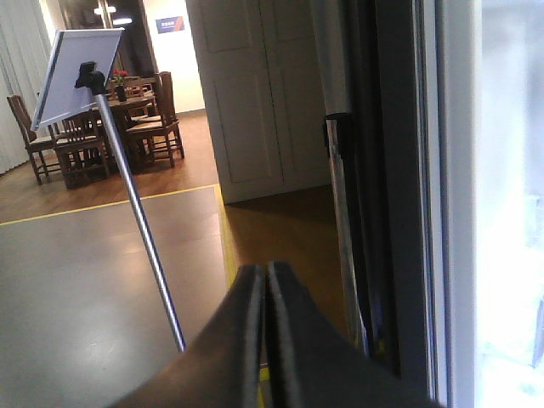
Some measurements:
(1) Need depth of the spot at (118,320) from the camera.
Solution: Seen from the camera, the spot at (118,320) lies at a depth of 1.93 m.
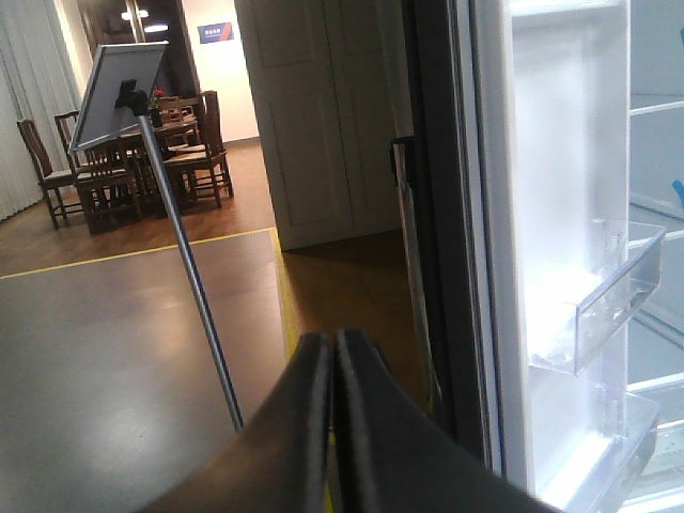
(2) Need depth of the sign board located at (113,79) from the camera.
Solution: Seen from the camera, the sign board located at (113,79) lies at a depth of 1.01 m.
